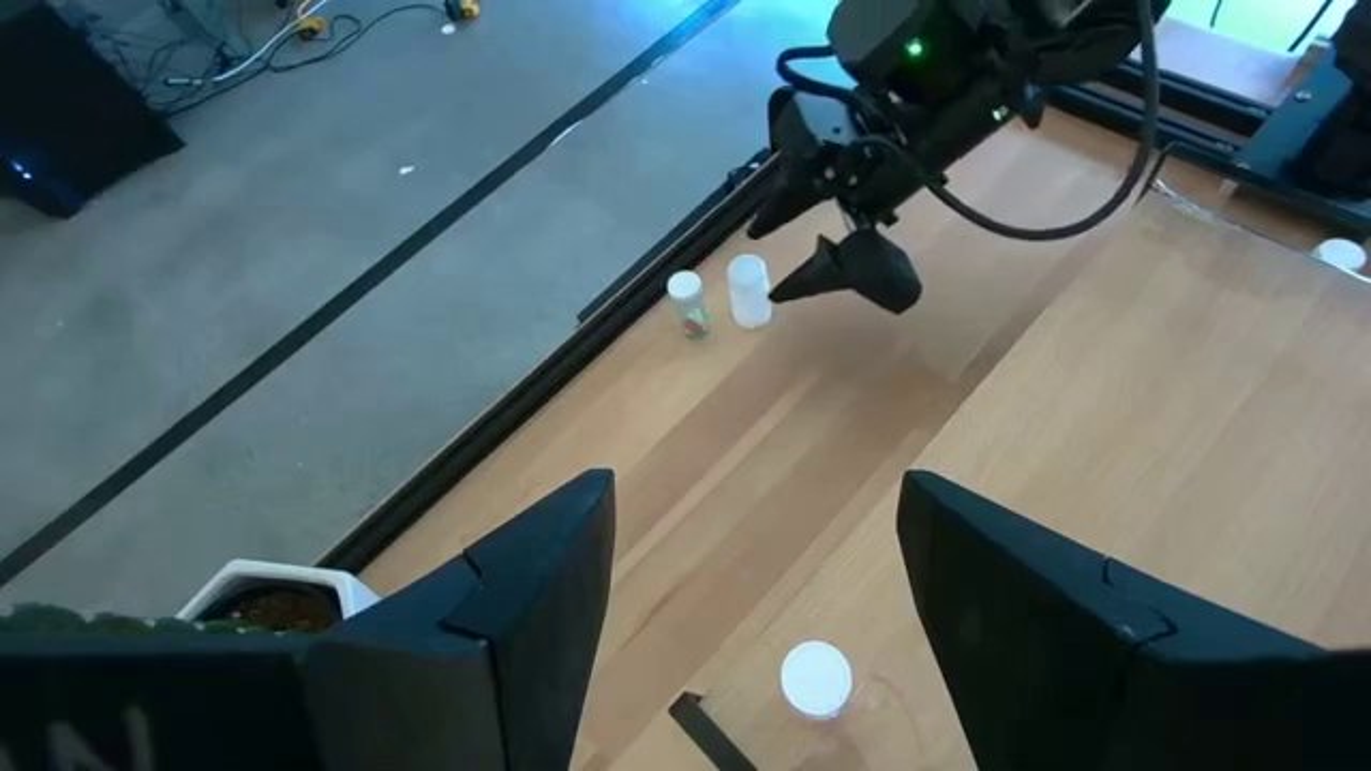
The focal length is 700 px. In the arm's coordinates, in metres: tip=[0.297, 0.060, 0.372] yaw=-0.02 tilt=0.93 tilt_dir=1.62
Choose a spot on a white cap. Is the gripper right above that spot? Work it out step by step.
White cap: at (817, 671)
Where the gripper would land: (767, 723)
Gap right in the image ≈ 0.019 m
Gap up in the image ≈ 0.009 m
Image right, in the arm's axes = (cos(yaw), sin(yaw)) = (cos(-0.02), sin(-0.02)) = (1.000, -0.020)
Image up, in the arm's axes = (-sin(yaw), cos(yaw)) = (0.020, 1.000)
Move = gap right × image right + gap up × image up = 0.019 × (1.000, -0.020) + 0.009 × (0.020, 1.000) = (0.019, 0.009) m
Goal = tip + move = (0.297, 0.060) + (0.019, 0.009) = (0.316, 0.069) m
Length of the move = √(0.019² + 0.009²) = 0.021 m
Lined up (within 0.02 m)? 0.021 ≥ 0.02, so no
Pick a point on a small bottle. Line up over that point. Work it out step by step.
Small bottle: at (750, 281)
Where the gripper would land: (767, 723)
Gap right in the image ≈ 0.005 m (as if seen from straight overhead; perspective puts the point's pixel left of the landing spot)
Gap up in the image ≈ 0.325 m
Image right, in the arm's axes = (cos(yaw), sin(yaw)) = (cos(-0.02), sin(-0.02)) = (1.000, -0.020)
Image up, in the arm's axes = (-sin(yaw), cos(yaw)) = (0.020, 1.000)
Move = gap right × image right + gap up × image up = 0.005 × (1.000, -0.020) + 0.325 × (0.020, 1.000) = (0.011, 0.325) m
Goal = tip + move = (0.297, 0.060) + (0.011, 0.325) = (0.308, 0.385) m
Length of the move = √(0.011² + 0.325²) = 0.325 m
Lined up to begin with (within 0.02 m)? 0.325 ≥ 0.02, so no
